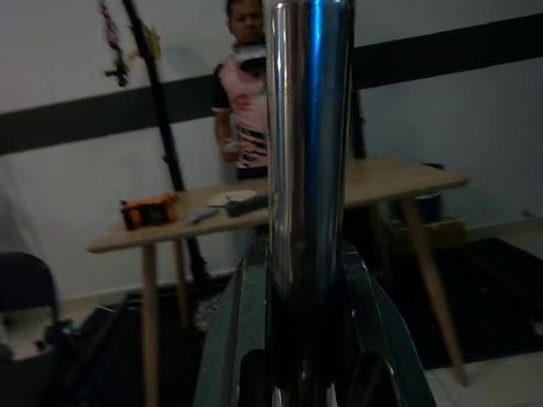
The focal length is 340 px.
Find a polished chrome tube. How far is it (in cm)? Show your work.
Pixel: (297, 245)
Opposite edges: (271, 203), (342, 203)
Apparent span = 342 - 271 = 71 px
True span ≈ 1.5 cm
Depth = focal length · true span / apparent span = 340 · 1.5 / 71 = 7.2 cm
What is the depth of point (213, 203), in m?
1.092
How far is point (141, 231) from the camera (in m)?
0.962
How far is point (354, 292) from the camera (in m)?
0.075
